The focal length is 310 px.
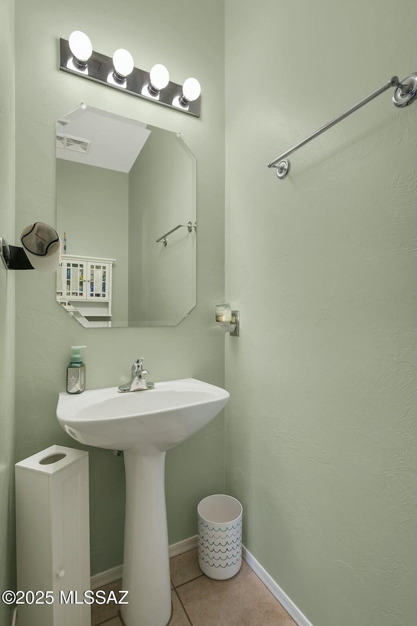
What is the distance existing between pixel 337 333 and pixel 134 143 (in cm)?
115

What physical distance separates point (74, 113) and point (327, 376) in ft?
4.47

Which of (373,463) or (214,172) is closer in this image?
(373,463)

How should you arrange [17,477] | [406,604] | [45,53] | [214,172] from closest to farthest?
[406,604] < [17,477] < [45,53] < [214,172]

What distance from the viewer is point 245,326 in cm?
143

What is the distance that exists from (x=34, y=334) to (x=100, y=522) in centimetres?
82

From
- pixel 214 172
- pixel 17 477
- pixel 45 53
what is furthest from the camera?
pixel 214 172

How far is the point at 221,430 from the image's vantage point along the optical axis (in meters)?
1.59

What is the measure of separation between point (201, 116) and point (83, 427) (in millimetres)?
1478

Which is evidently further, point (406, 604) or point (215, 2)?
point (215, 2)

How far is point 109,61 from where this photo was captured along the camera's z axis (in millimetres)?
1291

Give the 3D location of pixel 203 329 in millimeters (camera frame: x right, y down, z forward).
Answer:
(-24, 84, 1537)

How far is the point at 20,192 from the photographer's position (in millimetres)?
1136

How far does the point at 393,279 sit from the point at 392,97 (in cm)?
46

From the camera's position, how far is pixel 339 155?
959 millimetres

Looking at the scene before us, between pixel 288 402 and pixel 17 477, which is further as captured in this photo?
pixel 288 402

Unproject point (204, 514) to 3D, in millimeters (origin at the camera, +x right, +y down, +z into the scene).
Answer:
(-20, 951, 1472)

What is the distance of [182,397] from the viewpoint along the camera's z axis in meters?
1.31

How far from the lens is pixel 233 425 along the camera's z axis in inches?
60.1

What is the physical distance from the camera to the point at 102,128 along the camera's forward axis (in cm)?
129

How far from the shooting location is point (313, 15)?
3.43 ft

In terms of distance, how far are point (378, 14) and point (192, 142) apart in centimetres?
86

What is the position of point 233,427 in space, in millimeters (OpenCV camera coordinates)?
(123, 563, 1528)
